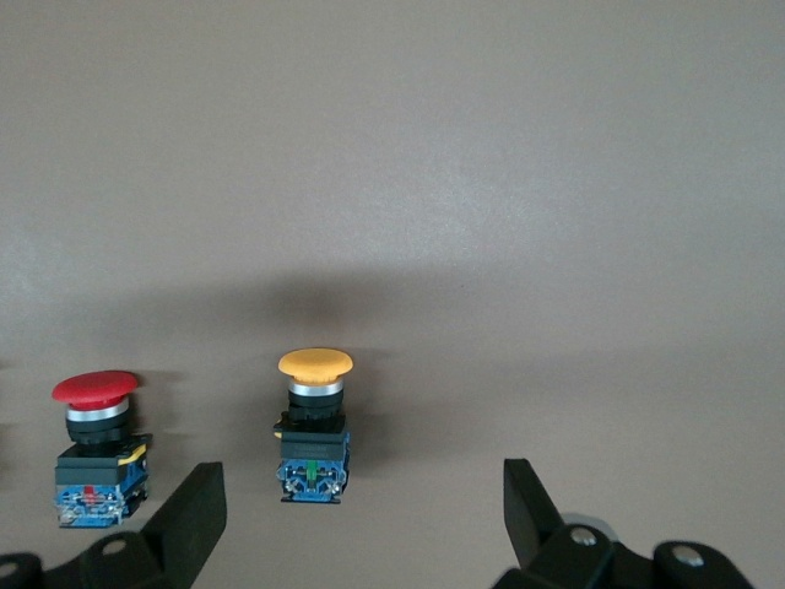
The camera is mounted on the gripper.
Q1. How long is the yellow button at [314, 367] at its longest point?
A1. about 0.038 meters

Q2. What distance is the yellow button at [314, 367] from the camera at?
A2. about 0.246 meters

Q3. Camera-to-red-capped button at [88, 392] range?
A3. about 0.244 meters

